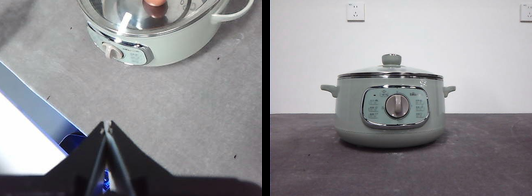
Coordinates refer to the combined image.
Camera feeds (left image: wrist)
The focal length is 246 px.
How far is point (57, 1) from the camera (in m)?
0.568
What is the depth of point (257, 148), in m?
0.385
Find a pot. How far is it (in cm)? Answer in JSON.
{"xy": [168, 39], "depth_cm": 35.0}
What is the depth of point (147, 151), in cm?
42.2
